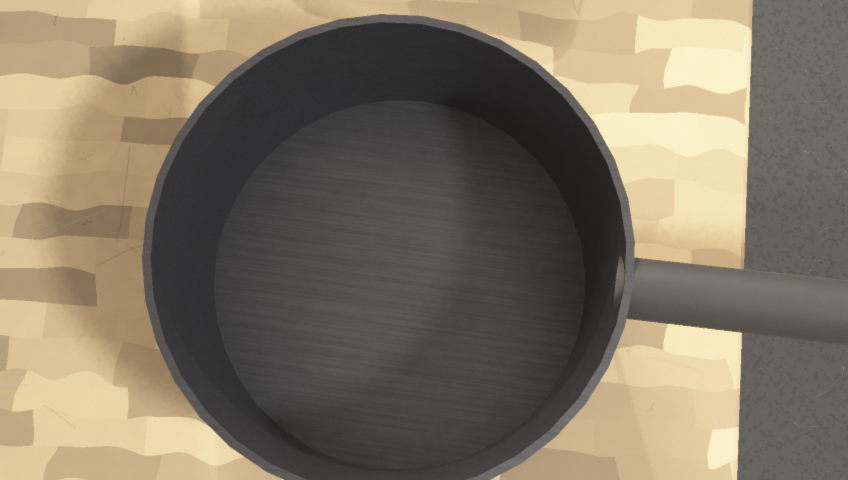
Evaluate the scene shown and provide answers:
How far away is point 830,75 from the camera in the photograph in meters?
1.107

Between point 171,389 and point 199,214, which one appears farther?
point 171,389

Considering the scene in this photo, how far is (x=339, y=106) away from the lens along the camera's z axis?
1.536 ft

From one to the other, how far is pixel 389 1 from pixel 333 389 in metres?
0.174

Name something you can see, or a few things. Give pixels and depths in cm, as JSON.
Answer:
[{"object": "pot", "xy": [412, 257], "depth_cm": 46.4}]

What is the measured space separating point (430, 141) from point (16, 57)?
19.0 centimetres

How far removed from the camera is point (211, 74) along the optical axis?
48.2 centimetres

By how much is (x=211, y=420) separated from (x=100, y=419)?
0.383 ft

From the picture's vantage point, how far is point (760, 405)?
105.8 cm

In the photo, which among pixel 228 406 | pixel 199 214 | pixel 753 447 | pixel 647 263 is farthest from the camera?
pixel 753 447

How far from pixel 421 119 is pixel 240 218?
90 mm

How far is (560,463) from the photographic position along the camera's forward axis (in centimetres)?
45.3

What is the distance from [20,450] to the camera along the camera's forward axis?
459 millimetres

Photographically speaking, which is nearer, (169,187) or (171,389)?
(169,187)

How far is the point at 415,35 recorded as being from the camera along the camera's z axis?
39.6 cm

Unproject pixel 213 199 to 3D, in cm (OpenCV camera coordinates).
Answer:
(-8.6, -1.6, 43.9)

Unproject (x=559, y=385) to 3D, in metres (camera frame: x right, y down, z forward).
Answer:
(0.055, 0.059, 0.436)

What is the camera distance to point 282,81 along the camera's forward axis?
41.3 cm
